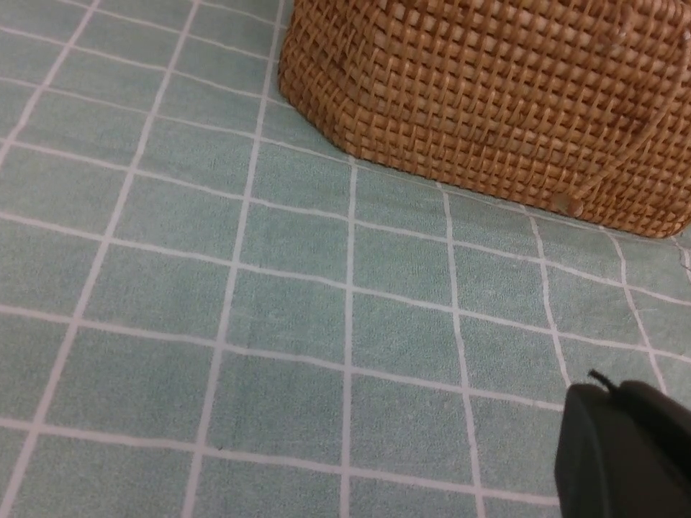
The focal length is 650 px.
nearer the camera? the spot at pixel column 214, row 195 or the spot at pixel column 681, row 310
the spot at pixel column 214, row 195
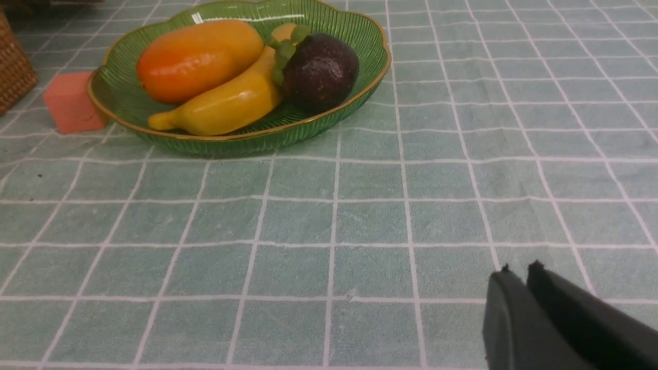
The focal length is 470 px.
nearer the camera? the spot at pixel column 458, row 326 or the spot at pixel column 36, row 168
the spot at pixel column 458, row 326
